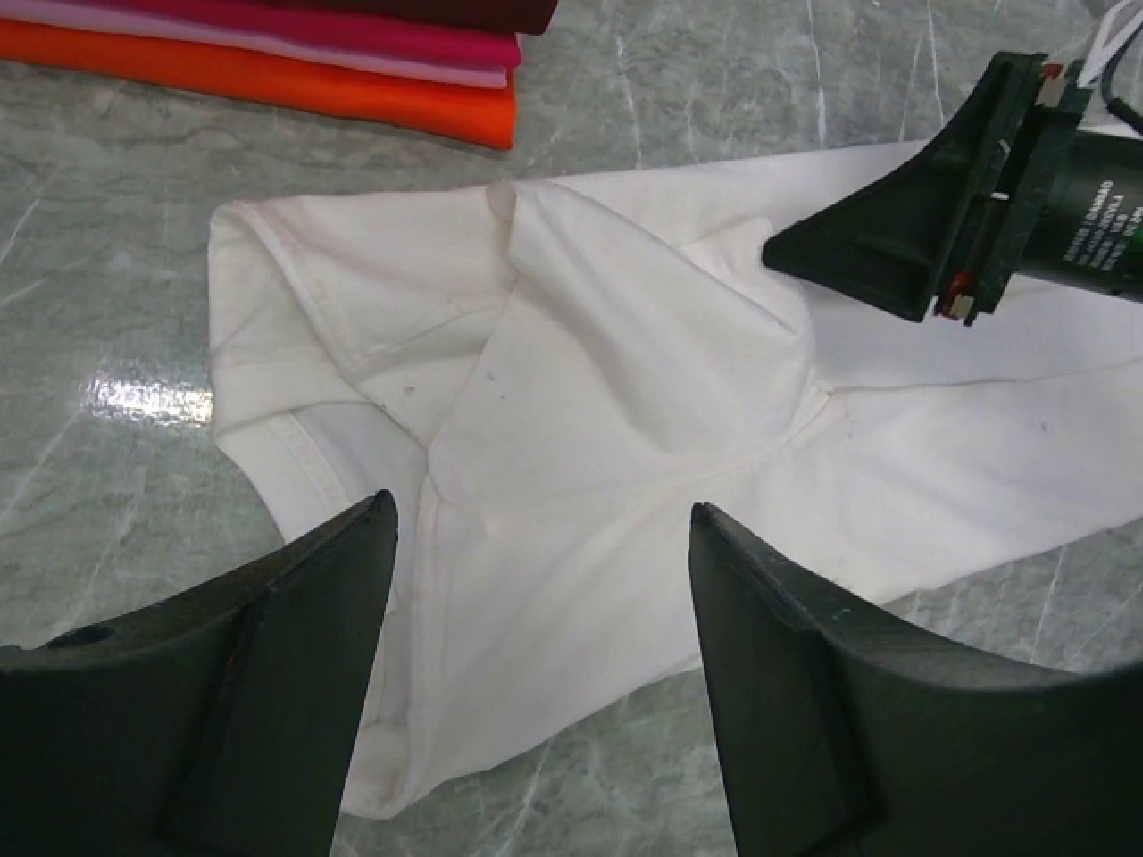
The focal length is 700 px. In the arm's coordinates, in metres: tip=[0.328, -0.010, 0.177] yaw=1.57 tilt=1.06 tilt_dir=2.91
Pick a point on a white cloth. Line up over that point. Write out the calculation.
White cloth: at (561, 361)
Spot straight below the gripper: (418, 521)
Gap right in the image ≈ 0.061 m
Gap up in the image ≈ 0.073 m
Image right, in the arm's axes = (cos(yaw), sin(yaw)) = (cos(1.57), sin(1.57)) = (0.001, 1.000)
Image up, in the arm's axes = (-sin(yaw), cos(yaw)) = (-1.000, 0.001)
Move = gap right × image right + gap up × image up = 0.061 × (0.001, 1.000) + 0.073 × (-1.000, 0.001) = (-0.073, 0.061) m
Target = tip + move = (0.328, -0.010) + (-0.073, 0.061) = (0.255, 0.051) m
Distance to move = √((-0.073)² + 0.061²) = 0.095 m
Already lined up (within 0.02 m)? 0.095 ≥ 0.02, so no
